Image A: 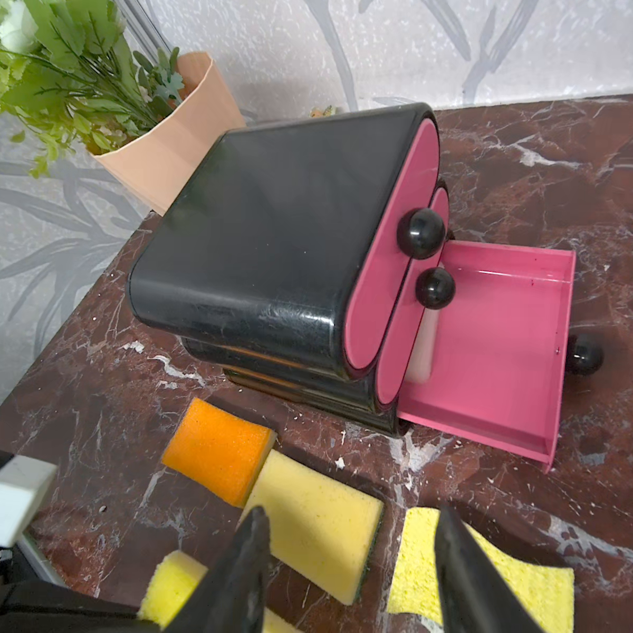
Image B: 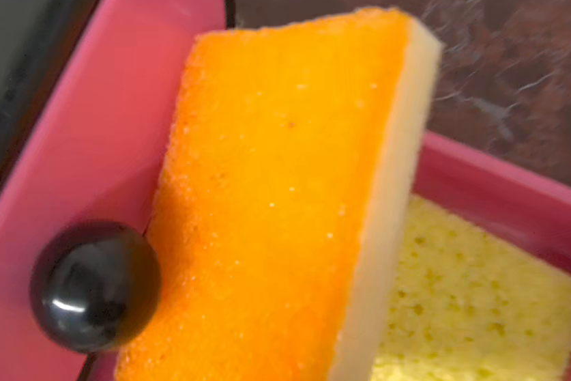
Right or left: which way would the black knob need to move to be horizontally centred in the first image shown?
left
